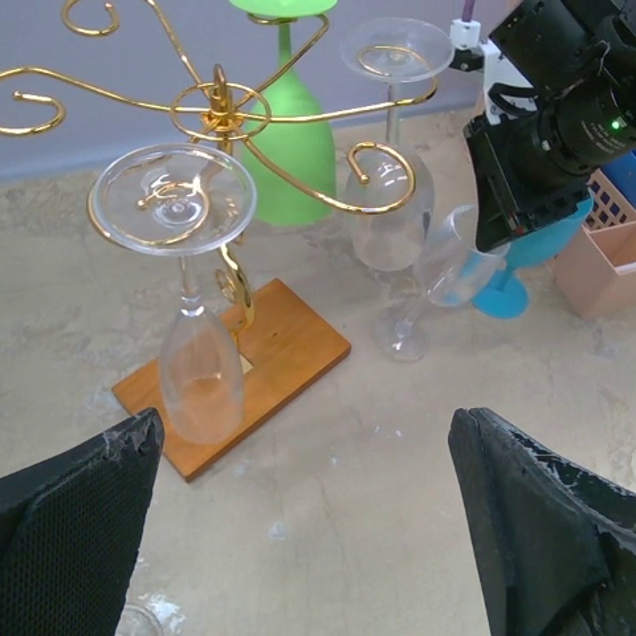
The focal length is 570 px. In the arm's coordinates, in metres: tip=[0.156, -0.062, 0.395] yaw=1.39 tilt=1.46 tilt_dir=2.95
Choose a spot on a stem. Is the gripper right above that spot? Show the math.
Stem: pixel (394, 86)
Spot straight below the gripper: (293, 632)
Error right in the image: about 0.040 m
Error up in the image: about 0.247 m
Image right, in the arm's axes = (cos(yaw), sin(yaw)) = (cos(1.39), sin(1.39)) = (0.180, 0.984)
Image up, in the arm's axes = (-sin(yaw), cos(yaw)) = (-0.984, 0.180)
Move = error right * image right + error up * image up = 0.040 * (0.180, 0.984) + 0.247 * (-0.984, 0.180) = (-0.236, 0.084) m
Goal = tip + move = (0.156, -0.062) + (-0.236, 0.084) = (-0.080, 0.022) m
Distance to move = sqrt((-0.236)^2 + 0.084^2) = 0.251 m
Lined up (within 0.02 m)? 0.251 >= 0.02, so no
